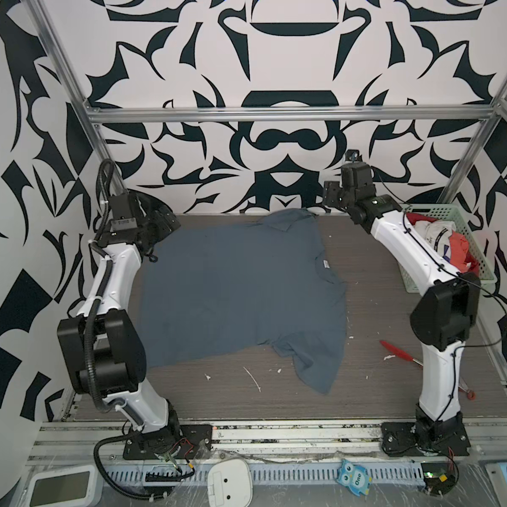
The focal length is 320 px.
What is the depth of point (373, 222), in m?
0.652
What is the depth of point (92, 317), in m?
0.450
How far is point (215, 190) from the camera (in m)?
1.192
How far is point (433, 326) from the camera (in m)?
0.544
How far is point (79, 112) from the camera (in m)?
0.936
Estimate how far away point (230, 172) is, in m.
1.151
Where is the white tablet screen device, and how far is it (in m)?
(65, 483), 0.858 m
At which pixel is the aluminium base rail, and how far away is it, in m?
(56, 441), 0.767 m
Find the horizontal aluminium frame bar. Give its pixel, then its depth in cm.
(89, 108), 93.6 cm
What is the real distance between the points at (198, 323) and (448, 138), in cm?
97.6
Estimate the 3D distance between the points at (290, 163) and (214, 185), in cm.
28.5
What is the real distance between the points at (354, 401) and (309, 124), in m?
0.805
